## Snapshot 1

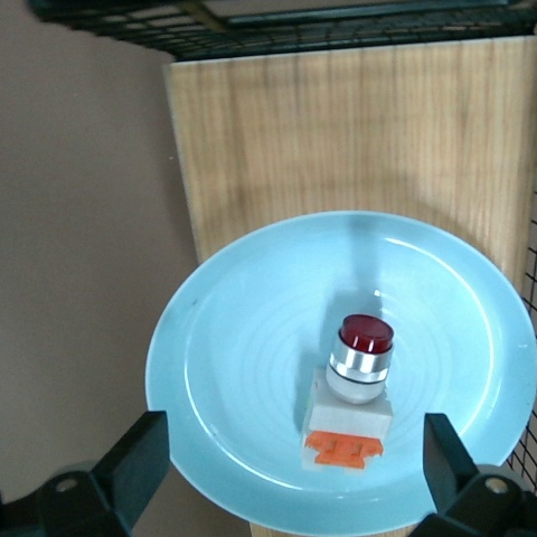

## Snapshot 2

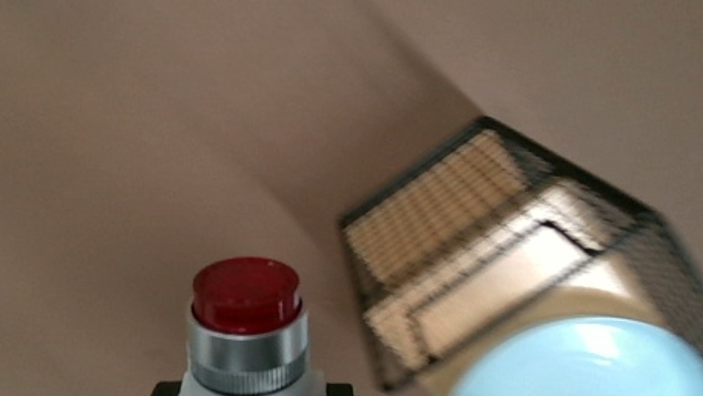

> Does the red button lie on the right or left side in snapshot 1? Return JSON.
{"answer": "right"}
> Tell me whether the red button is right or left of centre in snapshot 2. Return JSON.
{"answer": "left"}
